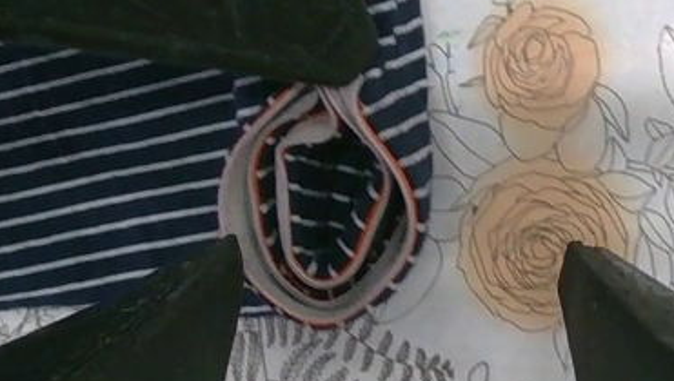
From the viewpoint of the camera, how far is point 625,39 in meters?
0.164

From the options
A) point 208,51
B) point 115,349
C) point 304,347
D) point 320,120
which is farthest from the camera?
point 304,347

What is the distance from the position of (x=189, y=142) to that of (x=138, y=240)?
3.0 centimetres

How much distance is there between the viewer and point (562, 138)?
17.2 cm

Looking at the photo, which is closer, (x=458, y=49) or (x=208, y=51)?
(x=208, y=51)

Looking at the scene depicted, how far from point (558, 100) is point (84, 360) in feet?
0.390

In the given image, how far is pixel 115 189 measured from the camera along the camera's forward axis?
208mm

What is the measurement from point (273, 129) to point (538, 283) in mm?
71

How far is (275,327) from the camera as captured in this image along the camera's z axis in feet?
0.664

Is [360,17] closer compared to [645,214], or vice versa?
[360,17]

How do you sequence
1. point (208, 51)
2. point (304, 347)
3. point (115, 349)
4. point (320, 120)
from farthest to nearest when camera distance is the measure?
point (304, 347) > point (320, 120) > point (208, 51) > point (115, 349)

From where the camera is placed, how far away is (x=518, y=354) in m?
0.181

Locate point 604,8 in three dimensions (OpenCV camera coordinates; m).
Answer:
(0.059, -0.040, 0.165)

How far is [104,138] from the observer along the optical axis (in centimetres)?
20.7

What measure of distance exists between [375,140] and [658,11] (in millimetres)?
68

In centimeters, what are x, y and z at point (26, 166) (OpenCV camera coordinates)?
(-8.2, -0.7, 21.6)

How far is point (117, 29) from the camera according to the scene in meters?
0.112

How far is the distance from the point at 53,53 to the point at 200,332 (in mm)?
109

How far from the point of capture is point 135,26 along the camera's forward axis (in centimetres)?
11.4

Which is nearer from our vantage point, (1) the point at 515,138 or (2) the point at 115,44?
(2) the point at 115,44

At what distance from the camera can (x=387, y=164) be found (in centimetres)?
16.2

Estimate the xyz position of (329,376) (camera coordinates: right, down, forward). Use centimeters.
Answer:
(-0.1, 4.7, 19.8)
